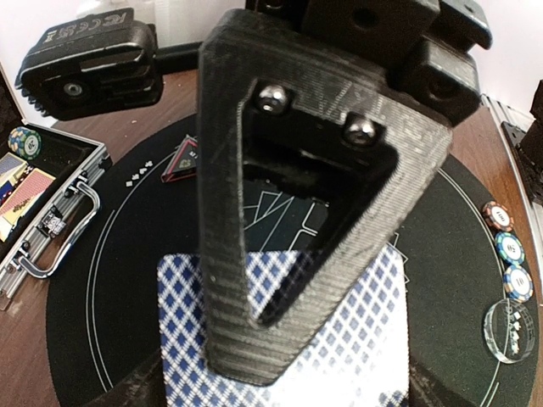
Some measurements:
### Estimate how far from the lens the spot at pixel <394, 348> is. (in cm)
It's about 6.6 cm away.

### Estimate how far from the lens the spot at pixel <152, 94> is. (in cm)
It's about 9.1 cm away.

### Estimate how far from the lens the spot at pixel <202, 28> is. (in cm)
It's about 8.1 cm away.

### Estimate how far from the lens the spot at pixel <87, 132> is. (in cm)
It's about 33.1 cm away.

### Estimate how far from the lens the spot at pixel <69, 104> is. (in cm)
It's about 8.3 cm away.

